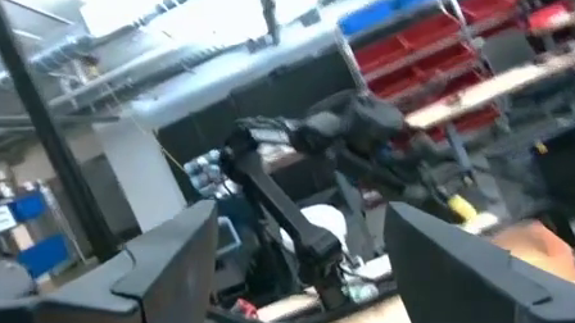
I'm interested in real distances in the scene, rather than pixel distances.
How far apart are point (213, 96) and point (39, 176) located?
2.255 m

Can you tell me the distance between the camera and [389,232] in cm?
10.6

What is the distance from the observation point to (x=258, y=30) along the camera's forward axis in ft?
16.078

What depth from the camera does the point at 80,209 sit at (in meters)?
0.764

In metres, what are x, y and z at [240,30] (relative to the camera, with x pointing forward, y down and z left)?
(4.844, -1.566, 0.562)

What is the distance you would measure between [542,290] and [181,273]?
5.7cm

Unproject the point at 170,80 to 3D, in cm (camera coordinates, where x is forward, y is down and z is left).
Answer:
(507.9, -102.2, 147.4)

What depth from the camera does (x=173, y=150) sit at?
5.006 metres

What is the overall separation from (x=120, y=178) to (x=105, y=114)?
83.6 centimetres

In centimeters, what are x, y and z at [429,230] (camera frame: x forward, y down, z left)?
(8.7, 1.4, -2.9)

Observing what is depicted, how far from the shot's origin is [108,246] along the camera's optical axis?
30.43 inches

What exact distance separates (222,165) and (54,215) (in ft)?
13.677

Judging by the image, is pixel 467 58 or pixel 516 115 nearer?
pixel 516 115

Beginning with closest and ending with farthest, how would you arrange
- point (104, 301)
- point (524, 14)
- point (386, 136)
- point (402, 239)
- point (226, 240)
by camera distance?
1. point (104, 301)
2. point (402, 239)
3. point (386, 136)
4. point (226, 240)
5. point (524, 14)

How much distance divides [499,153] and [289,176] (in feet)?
5.241

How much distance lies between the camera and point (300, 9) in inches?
186.90

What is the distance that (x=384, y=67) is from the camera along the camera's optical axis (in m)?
4.270

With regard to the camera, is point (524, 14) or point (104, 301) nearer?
point (104, 301)

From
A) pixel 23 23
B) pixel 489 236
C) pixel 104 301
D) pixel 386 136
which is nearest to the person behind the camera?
pixel 104 301

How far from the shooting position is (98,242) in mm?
772

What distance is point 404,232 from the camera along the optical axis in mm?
96

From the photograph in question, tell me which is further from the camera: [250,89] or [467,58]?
[250,89]

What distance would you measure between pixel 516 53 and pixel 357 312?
3.848m
